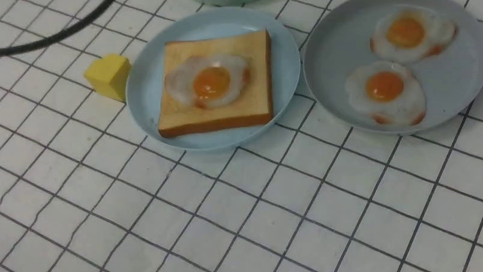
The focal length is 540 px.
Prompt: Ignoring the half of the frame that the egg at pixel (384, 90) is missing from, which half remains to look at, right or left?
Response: right

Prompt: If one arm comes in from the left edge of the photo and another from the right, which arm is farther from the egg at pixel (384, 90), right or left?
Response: left

